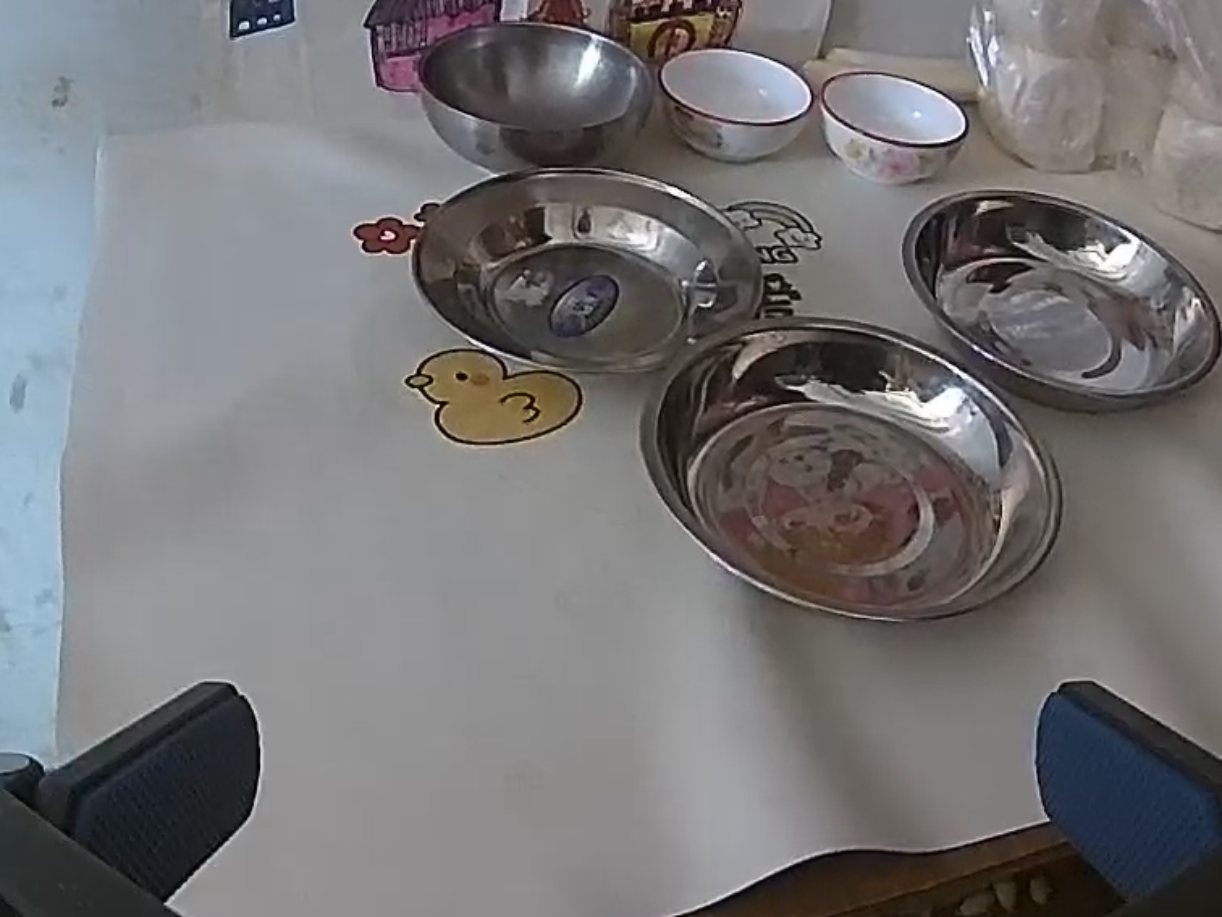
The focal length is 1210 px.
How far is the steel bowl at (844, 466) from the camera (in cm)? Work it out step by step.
Physical span ≈ 16.7 cm
Opposite edges: (668, 380), (1038, 565)
Span in the image = √((1038 - 668)² + (565 - 380)²) = 414 px
Distance = focal length · physical span / span in the image = 1210 · 16.7 / 414 = 48.8 cm
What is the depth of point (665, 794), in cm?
37.9
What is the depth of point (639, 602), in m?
0.440
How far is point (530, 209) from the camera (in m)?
0.599
